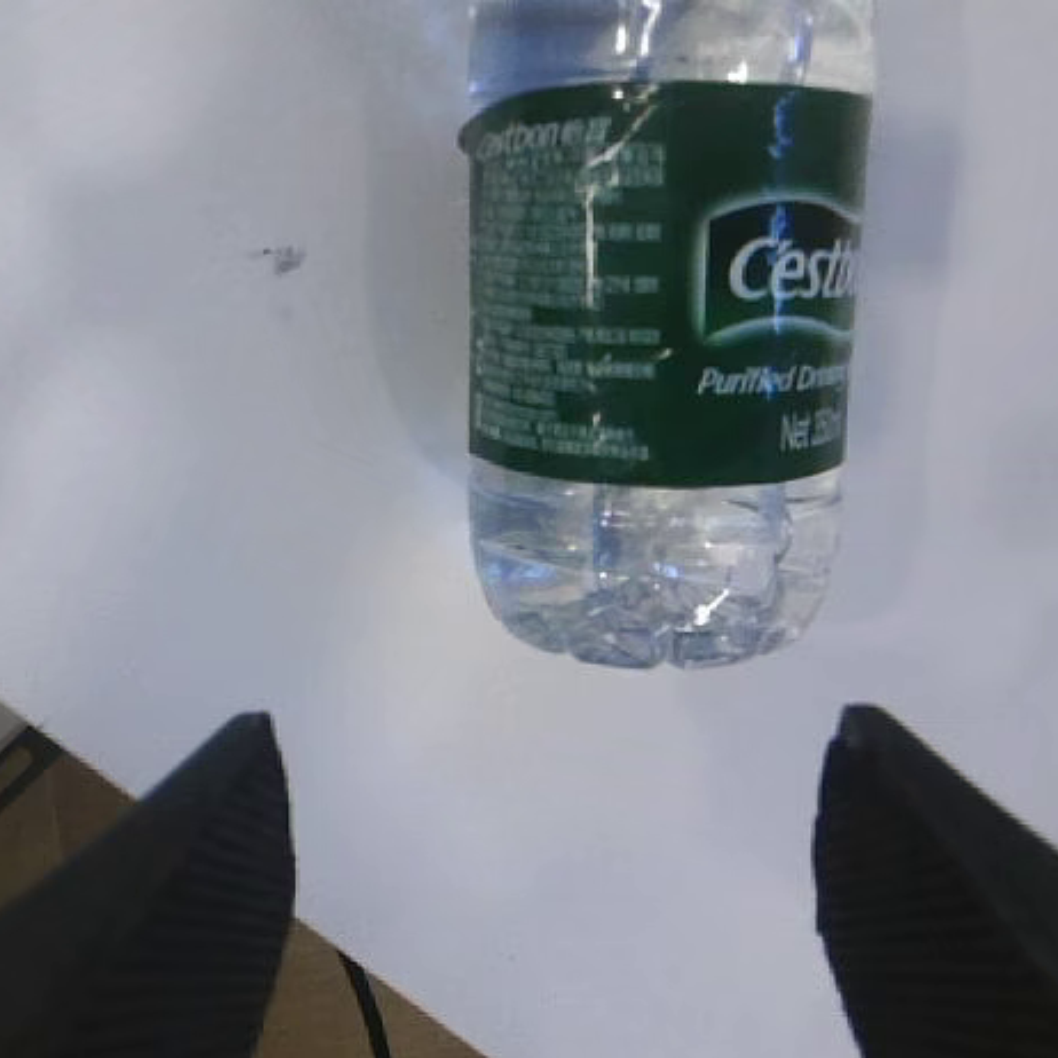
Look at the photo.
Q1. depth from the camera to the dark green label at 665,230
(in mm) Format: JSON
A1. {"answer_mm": 149}

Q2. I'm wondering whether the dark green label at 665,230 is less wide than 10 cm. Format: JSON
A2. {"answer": true}

